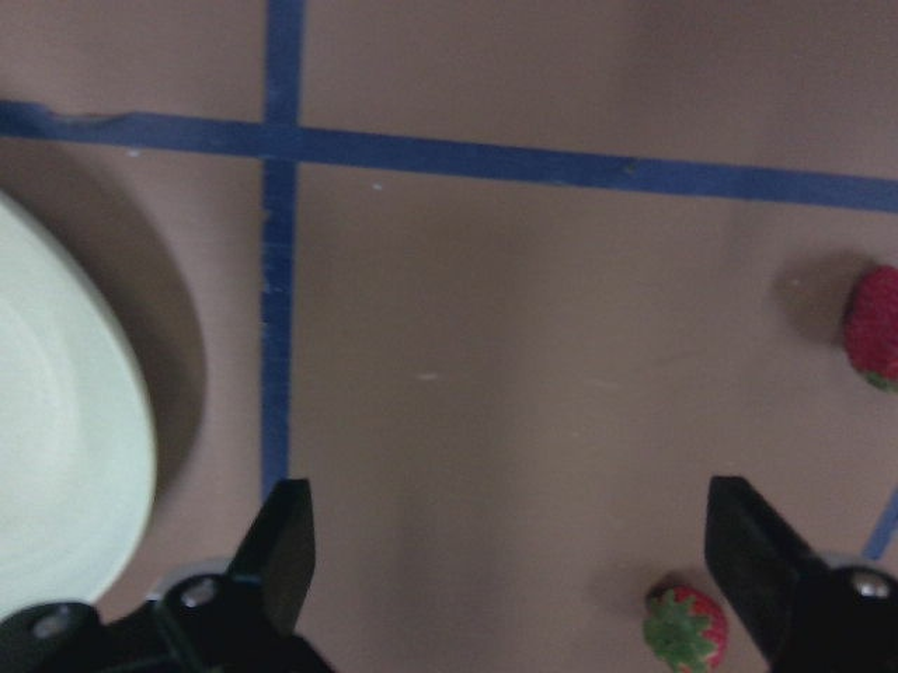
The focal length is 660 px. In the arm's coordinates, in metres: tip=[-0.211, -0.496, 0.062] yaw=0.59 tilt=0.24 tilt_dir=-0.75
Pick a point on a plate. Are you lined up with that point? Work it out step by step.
Plate: pixel (76, 419)
Where the gripper would land: (486, 368)
Gap right in the picture ~ -0.130 m
Gap up in the picture ~ -0.006 m
Picture right, in the arm's axes = (cos(yaw), sin(yaw)) = (cos(0.59), sin(0.59)) = (0.831, 0.556)
Picture up, in the arm's axes = (-sin(yaw), cos(yaw)) = (-0.556, 0.831)
Move = gap right * picture right + gap up * picture up = -0.130 * (0.831, 0.556) + (-0.006) * (-0.556, 0.831) = (-0.105, -0.077) m
Target = tip + move = (-0.211, -0.496) + (-0.105, -0.077) = (-0.316, -0.573) m
Distance to move = sqrt((-0.105)**2 + (-0.077)**2) = 0.130 m
Lined up (within 0.02 m)? 0.130 >= 0.02, so no
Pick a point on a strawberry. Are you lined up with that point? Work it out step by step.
Strawberry: pixel (684, 630)
Where the gripper would land: (486, 368)
Gap right in the picture ~ 0.074 m
Gap up in the picture ~ -0.109 m
Picture right, in the arm's axes = (cos(yaw), sin(yaw)) = (cos(0.59), sin(0.59)) = (0.831, 0.556)
Picture up, in the arm's axes = (-sin(yaw), cos(yaw)) = (-0.556, 0.831)
Move = gap right * picture right + gap up * picture up = 0.074 * (0.831, 0.556) + (-0.109) * (-0.556, 0.831) = (0.122, -0.049) m
Target = tip + move = (-0.211, -0.496) + (0.122, -0.049) = (-0.089, -0.545) m
Distance to move = sqrt(0.122**2 + (-0.049)**2) = 0.131 m
Lined up (within 0.02 m)? 0.131 >= 0.02, so no
